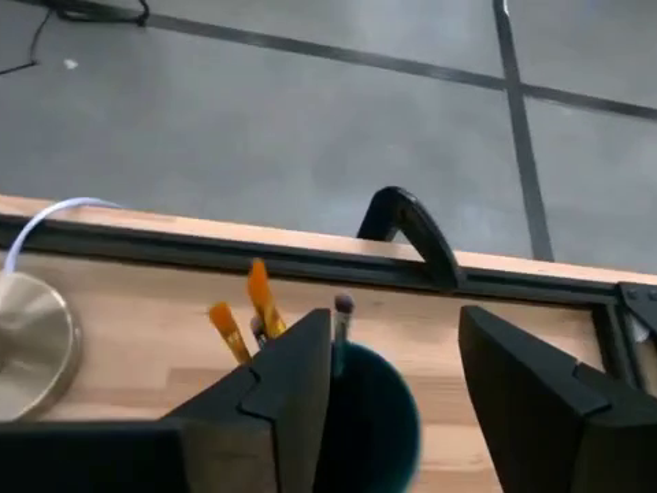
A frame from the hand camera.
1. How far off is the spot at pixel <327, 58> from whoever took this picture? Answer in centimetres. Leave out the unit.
168.8
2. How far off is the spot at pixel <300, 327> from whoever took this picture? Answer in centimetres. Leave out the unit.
9.2
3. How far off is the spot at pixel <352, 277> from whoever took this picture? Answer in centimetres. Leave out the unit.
33.5
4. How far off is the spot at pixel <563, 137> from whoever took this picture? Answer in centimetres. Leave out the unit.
169.7
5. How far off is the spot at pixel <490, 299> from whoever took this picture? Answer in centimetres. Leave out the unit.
35.2
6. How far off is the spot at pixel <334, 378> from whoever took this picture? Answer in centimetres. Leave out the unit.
22.1
